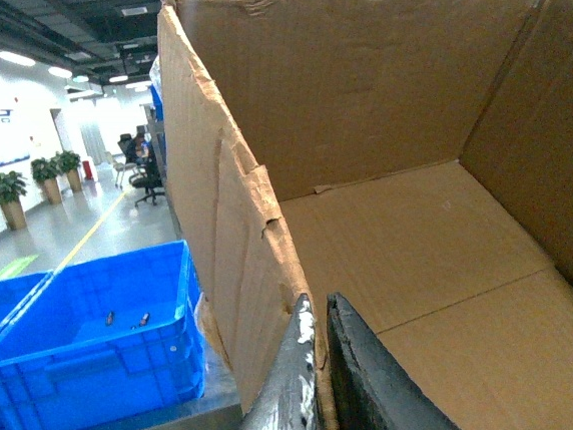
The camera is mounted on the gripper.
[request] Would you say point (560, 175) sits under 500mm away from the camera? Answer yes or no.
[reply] yes
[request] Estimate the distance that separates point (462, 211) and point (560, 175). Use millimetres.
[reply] Around 85mm, point to point.
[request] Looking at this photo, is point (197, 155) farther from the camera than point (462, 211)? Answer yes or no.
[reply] no
